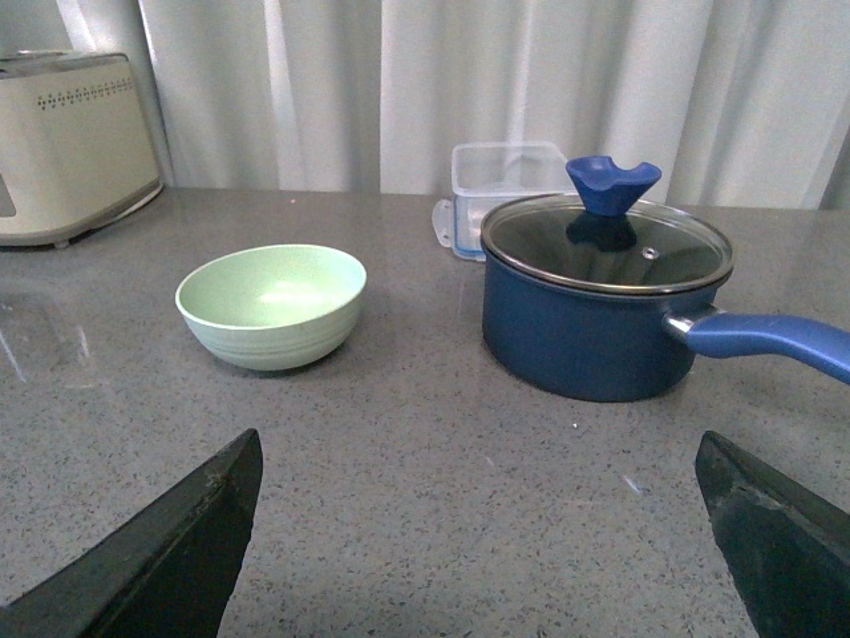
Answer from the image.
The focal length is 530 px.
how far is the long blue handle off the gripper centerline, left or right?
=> 16.0 cm to the right
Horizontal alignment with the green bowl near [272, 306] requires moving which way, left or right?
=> left
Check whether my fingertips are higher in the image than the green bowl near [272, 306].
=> no
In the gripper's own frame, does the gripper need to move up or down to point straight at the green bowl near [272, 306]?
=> down
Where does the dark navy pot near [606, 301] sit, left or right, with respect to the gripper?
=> right
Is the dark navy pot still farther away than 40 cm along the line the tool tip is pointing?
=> no
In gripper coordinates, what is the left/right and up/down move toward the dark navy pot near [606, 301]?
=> 9.4 cm to the right, 6.9 cm down
